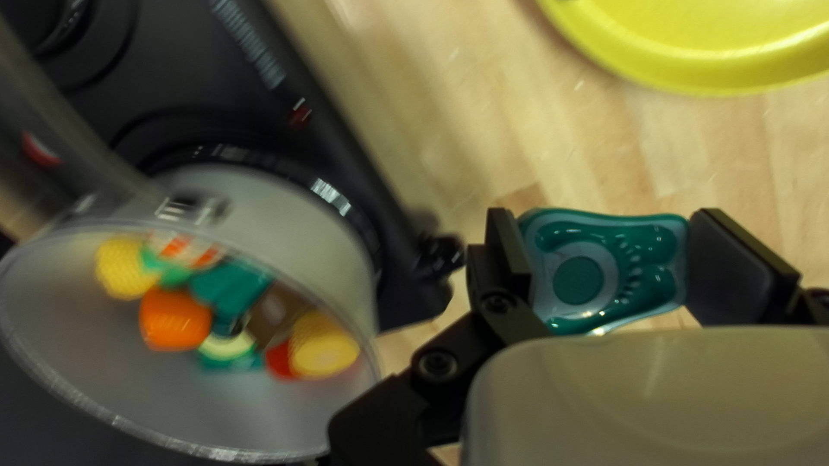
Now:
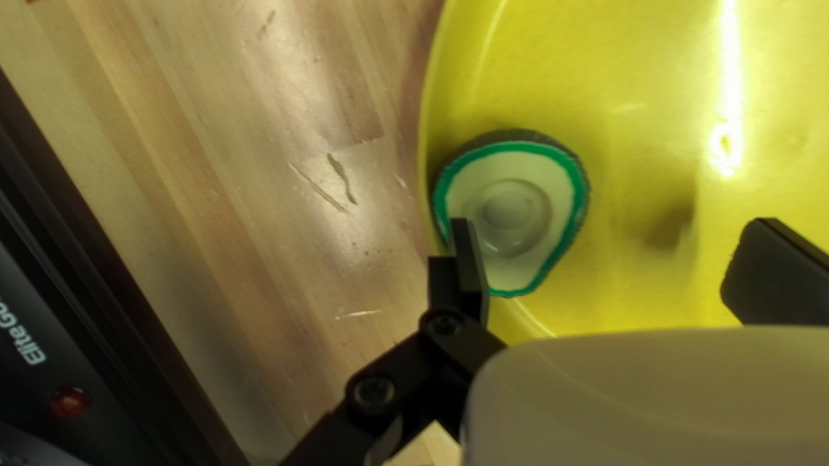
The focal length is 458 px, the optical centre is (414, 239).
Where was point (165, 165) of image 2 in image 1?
out of view
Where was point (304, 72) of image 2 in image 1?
out of view
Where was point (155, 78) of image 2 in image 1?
out of view
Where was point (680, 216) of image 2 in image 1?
out of view
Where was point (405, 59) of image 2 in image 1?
out of view
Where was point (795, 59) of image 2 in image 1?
out of view
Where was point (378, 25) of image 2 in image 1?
out of view
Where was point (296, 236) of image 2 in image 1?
out of view
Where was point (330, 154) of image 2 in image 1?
out of view
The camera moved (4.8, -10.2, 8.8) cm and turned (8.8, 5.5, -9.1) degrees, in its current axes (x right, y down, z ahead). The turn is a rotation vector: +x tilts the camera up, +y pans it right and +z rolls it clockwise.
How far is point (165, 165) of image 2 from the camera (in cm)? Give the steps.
Match in image 1: out of view, so can't triangulate
Estimated depth ~ 18.1 cm
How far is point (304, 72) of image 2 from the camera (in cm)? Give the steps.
Match in image 1: out of view, so can't triangulate
Estimated depth ~ 16.0 cm
